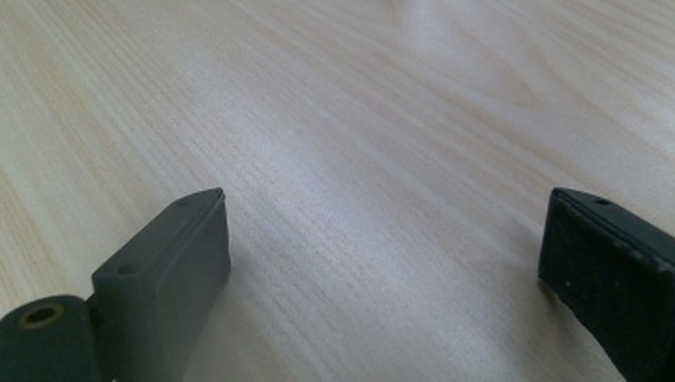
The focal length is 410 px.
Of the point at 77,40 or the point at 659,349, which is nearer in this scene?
the point at 659,349

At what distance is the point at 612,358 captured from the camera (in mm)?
71

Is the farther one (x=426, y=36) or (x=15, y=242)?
(x=426, y=36)

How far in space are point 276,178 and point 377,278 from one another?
0.04 m

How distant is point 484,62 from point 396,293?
85 millimetres

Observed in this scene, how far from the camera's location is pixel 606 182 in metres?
0.11

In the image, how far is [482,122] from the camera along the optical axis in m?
0.12

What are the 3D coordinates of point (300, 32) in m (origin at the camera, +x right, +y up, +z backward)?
(-0.013, 0.057, -0.146)

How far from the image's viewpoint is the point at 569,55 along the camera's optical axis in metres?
0.14

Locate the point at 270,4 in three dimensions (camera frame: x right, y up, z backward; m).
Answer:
(-0.025, 0.071, -0.154)

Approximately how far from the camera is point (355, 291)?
10.3 cm

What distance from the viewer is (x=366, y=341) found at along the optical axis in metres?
0.10

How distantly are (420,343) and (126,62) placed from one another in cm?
13.1

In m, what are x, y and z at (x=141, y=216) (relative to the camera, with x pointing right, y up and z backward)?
(-0.054, -0.007, -0.114)

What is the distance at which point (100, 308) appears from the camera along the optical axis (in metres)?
0.06

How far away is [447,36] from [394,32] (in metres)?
0.02

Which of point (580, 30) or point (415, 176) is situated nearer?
point (415, 176)

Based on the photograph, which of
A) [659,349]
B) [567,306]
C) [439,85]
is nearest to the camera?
[659,349]

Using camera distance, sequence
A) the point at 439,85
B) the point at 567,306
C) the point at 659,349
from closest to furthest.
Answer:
1. the point at 659,349
2. the point at 567,306
3. the point at 439,85

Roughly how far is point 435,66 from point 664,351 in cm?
10.2

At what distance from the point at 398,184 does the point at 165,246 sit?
0.07m

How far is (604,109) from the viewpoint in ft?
0.41

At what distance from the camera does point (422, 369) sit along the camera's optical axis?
9.4 centimetres
